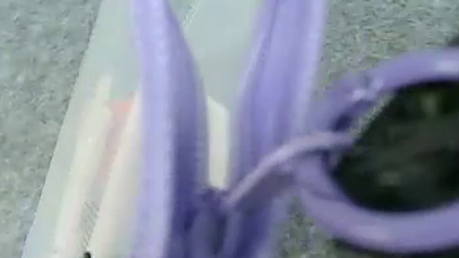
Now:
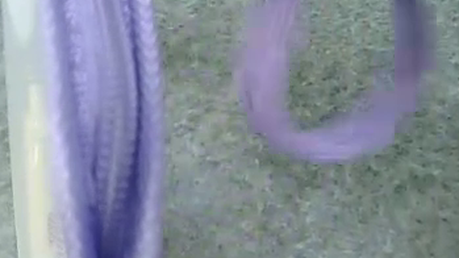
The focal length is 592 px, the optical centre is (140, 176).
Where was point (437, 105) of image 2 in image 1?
hidden
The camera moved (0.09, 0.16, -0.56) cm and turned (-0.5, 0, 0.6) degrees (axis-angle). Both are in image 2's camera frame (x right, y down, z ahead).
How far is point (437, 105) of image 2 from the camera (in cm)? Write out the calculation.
Same point in image 1: hidden, so can't triangulate
Depth ≈ 29.6 cm
